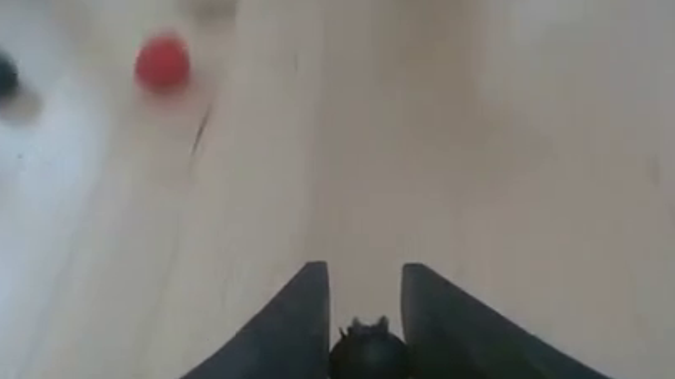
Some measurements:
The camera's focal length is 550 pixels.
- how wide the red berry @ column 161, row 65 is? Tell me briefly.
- I'd estimate 2.5cm.
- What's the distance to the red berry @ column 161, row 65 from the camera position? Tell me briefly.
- Looks like 24.9cm.
